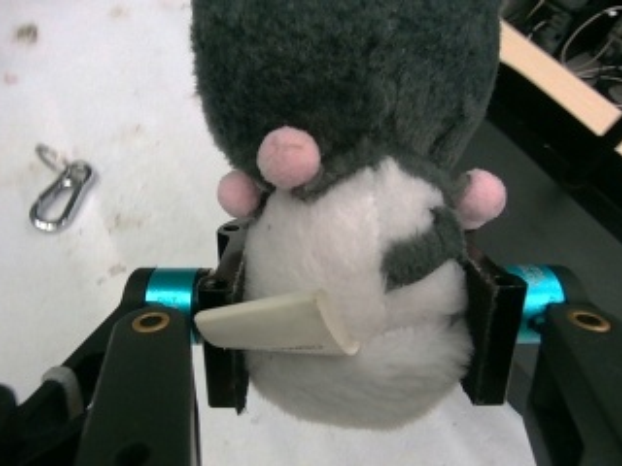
Input: Locate the plush toy with one point.
Output: <352, 195>
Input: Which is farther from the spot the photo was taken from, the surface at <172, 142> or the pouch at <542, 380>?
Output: Pouch not found.
